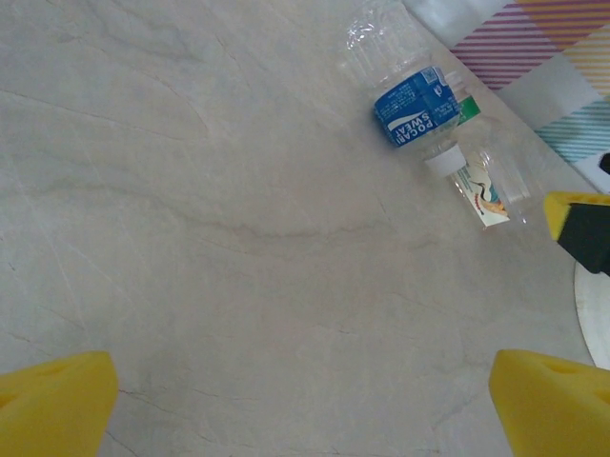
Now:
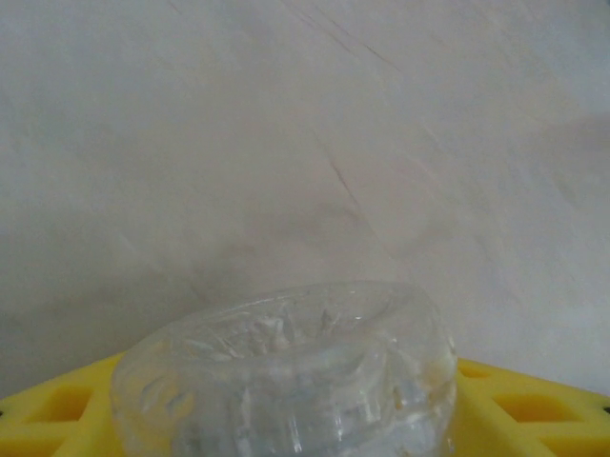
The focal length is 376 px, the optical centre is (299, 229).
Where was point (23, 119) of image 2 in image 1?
[283, 174]
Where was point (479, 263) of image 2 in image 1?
[456, 263]
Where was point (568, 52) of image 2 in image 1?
[509, 162]
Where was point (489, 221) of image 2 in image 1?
[461, 243]
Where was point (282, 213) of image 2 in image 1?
[360, 219]
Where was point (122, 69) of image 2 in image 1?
[309, 161]
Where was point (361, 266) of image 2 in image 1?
[393, 248]
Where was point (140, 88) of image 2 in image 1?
[314, 167]
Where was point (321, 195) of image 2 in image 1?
[375, 214]
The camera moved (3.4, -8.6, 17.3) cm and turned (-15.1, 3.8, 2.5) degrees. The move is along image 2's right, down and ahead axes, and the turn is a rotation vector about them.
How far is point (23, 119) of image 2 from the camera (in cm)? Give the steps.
Same point in image 1: (283, 174)
Lens distortion: small
Without the rotation = (283, 174) rotated by (15.1, -3.8, -2.5) degrees = (251, 67)
Disparity in x = 251 − 23 = 228 px
Pixels from centre = 251 − 299 = -48 px
Depth = (focal length × move right − pixels from centre × move ahead) / disparity = (376 × 3.4 − (-48) × 17.3) / 228 = (1278.4 − (-830.4)) / 228 = 2108.8 / 228 = 9.2 cm
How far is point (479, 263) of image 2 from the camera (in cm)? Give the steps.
Same point in image 1: (456, 263)
Lens distortion: small
Without the rotation = (456, 263) rotated by (15.1, -3.8, -2.5) degrees = (428, 157)
Disparity in y = 157 − 263 = -106 px
Pixels from centre = 157 − 229 = -72 px
Depth = (focal length × move down − pixels from centre × move ahead) / disparity = (376 × (-8.6) − (-72) × 17.3) / (-106) = (-3233.6 − (-1245.6)) / (-106) = -1988 / (-106) = 18.8 cm
